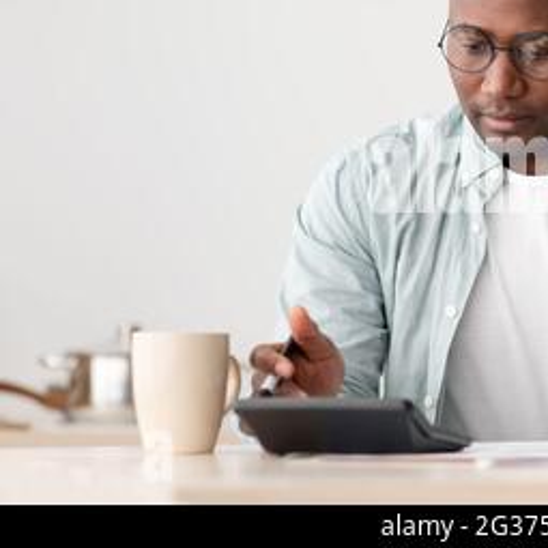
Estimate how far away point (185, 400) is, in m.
3.06
